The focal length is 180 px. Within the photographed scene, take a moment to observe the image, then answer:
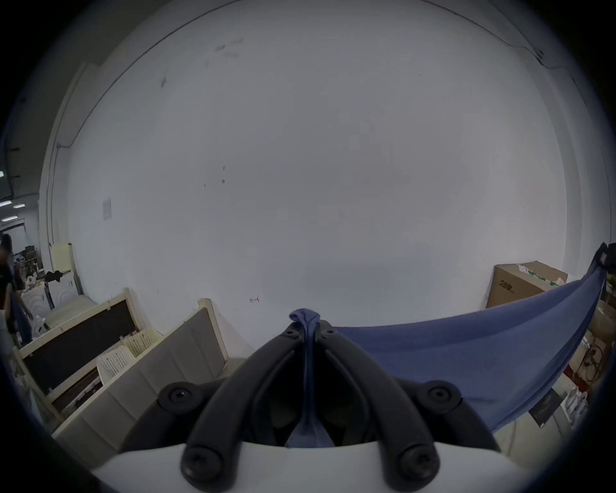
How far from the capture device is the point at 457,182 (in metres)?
0.59

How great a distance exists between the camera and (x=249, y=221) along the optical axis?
29.60 inches

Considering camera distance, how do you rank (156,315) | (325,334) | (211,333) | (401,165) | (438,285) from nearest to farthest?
(325,334), (401,165), (438,285), (211,333), (156,315)

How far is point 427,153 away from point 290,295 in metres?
0.86

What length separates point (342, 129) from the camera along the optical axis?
62.3cm

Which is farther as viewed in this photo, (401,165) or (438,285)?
(438,285)

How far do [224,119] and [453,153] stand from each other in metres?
1.06

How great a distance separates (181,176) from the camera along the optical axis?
0.75 m

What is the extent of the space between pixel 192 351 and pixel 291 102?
46.40 inches

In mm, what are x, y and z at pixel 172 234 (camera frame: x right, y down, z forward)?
(-745, -73, 822)

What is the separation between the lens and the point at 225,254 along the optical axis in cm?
79.6

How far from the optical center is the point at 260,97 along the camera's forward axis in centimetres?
62.9

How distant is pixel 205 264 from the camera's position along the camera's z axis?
2.698 feet

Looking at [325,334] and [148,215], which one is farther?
[148,215]

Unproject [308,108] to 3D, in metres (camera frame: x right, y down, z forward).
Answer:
(-0.001, -0.578, 0.621)

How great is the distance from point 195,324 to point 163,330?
68.9cm

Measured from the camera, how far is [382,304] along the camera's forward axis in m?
0.75

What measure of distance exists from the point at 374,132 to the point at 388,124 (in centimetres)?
7.9

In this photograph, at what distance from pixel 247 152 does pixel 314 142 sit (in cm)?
29.1

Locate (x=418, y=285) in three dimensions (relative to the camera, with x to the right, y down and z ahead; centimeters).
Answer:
(49.3, 17.2, 71.1)

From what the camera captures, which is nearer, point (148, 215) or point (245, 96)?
point (245, 96)

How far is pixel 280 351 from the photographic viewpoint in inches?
2.95

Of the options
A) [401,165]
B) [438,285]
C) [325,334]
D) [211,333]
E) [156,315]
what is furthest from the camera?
[156,315]
